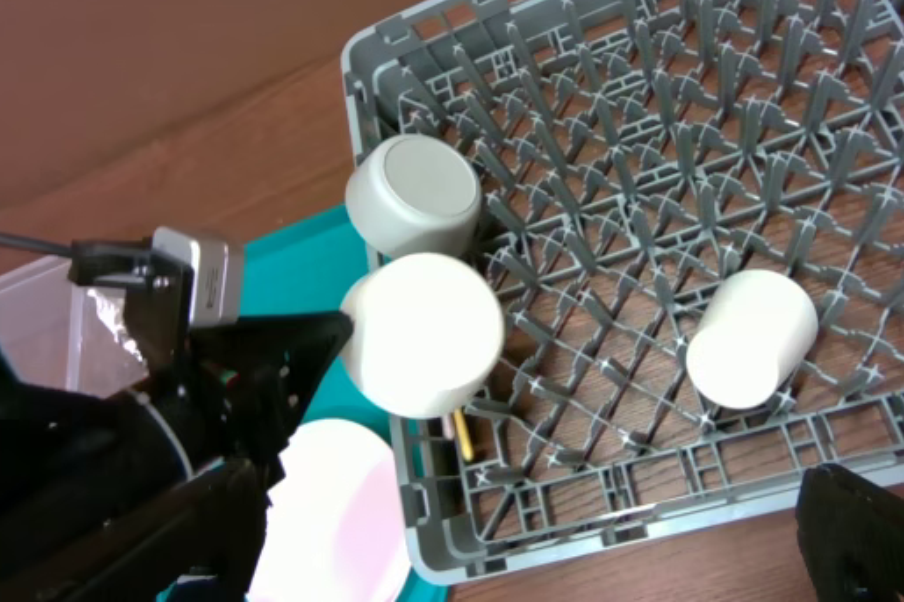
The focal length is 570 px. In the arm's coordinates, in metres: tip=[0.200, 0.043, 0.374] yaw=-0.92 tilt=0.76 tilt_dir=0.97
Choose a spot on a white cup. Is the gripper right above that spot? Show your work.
White cup: pixel (755, 332)
Where the gripper would land: (669, 458)
Error right in the image ~ 0.062 m
Error up in the image ~ 0.075 m
Image right, in the arm's axes = (cos(yaw), sin(yaw)) = (cos(-0.92), sin(-0.92)) = (0.606, -0.796)
Image up, in the arm's axes = (-sin(yaw), cos(yaw)) = (0.796, 0.606)
Move = error right * image right + error up * image up = 0.062 * (0.606, -0.796) + 0.075 * (0.796, 0.606) = (0.097, -0.004) m
Goal = tip + move = (0.200, 0.043) + (0.097, -0.004) = (0.297, 0.039) m
Length of the move = sqrt(0.097**2 + (-0.004)**2) = 0.097 m
Lined up (within 0.02 m)? 0.097 >= 0.02, so no
